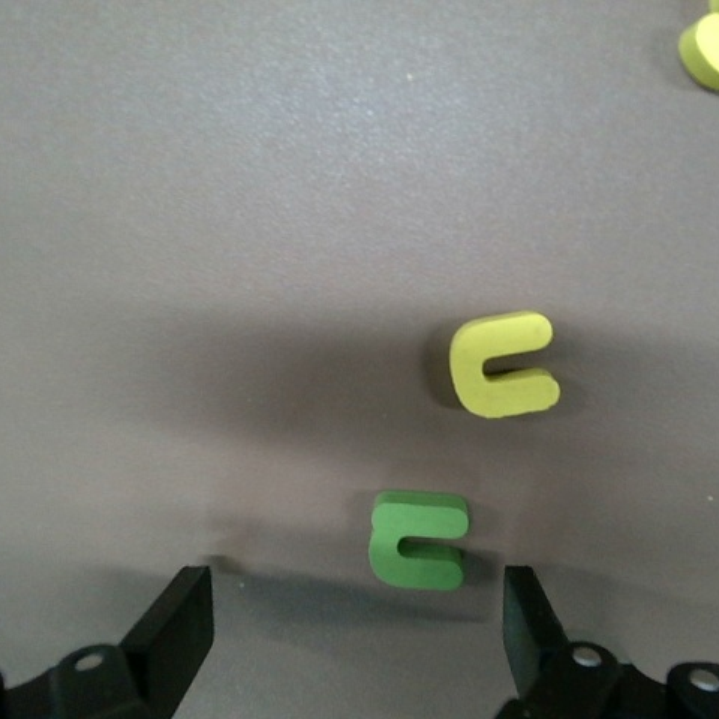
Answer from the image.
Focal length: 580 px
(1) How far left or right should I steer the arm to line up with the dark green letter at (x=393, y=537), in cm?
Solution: 1.0cm right.
